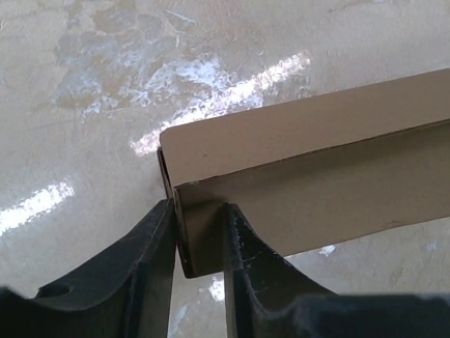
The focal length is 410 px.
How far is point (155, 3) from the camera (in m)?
0.25
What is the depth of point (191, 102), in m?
0.25
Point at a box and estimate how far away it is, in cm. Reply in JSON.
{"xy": [337, 167], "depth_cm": 14.2}
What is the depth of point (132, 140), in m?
0.24
